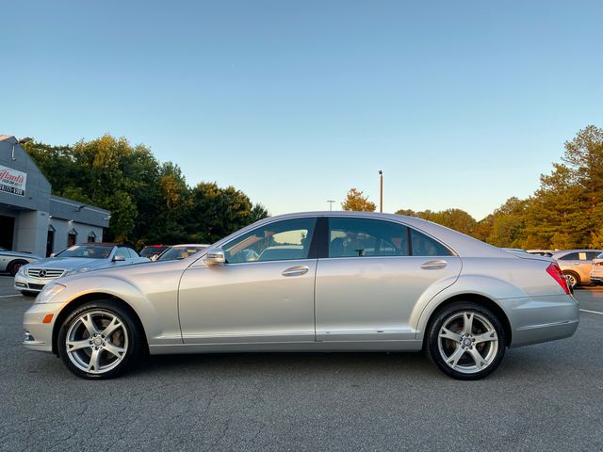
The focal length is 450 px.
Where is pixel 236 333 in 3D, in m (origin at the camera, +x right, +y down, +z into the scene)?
(-0.60, 1.00, 4.16)

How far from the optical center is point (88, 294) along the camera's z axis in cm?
425

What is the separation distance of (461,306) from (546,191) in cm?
5534

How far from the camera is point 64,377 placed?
4234mm

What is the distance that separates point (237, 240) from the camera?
14.7 feet

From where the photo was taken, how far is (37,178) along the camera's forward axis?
27453 mm

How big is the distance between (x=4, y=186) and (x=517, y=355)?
2699cm

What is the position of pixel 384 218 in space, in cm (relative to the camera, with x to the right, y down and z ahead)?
(86, -7, 465)

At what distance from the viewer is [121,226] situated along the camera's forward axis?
4712cm

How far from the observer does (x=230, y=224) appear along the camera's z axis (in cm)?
6209

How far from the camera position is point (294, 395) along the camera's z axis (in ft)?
12.3

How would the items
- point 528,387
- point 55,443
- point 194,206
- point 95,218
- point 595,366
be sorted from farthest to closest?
point 194,206, point 95,218, point 595,366, point 528,387, point 55,443

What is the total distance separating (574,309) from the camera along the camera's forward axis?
172 inches

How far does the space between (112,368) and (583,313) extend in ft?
29.8

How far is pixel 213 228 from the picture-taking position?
201ft

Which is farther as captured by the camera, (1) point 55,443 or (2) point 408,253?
(2) point 408,253

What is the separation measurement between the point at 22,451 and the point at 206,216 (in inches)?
2318

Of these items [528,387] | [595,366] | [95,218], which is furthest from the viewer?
[95,218]

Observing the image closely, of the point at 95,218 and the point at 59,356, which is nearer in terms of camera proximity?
the point at 59,356

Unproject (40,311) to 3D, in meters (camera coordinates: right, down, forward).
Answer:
(-2.49, 0.81, 4.27)

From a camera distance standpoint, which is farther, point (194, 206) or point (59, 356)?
point (194, 206)

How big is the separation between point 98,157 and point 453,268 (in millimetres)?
53327

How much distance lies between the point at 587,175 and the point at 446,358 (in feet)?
177
